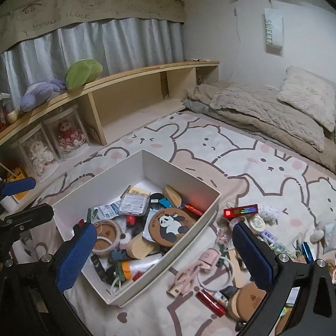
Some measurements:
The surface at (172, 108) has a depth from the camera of 95.9 cm.
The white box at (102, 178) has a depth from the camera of 39.7 cm.
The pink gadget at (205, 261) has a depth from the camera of 29.5 cm.
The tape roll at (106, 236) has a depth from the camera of 33.8 cm.
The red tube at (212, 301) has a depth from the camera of 23.2 cm.
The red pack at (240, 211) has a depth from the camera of 35.1 cm.
